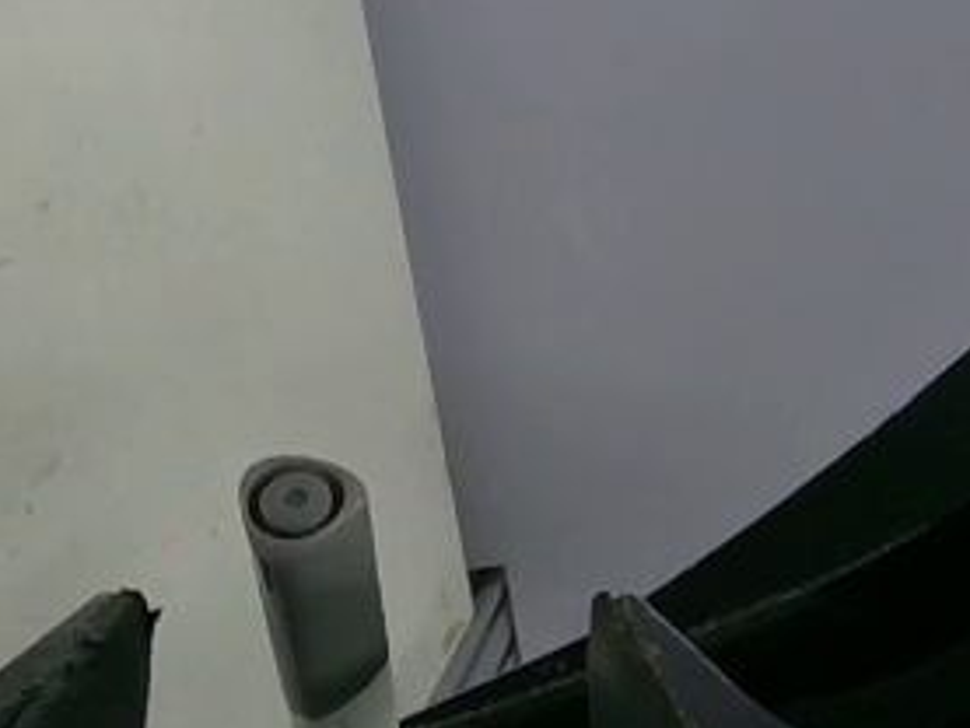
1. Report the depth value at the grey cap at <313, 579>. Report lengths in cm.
13.0
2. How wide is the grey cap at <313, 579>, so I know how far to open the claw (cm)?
1.1
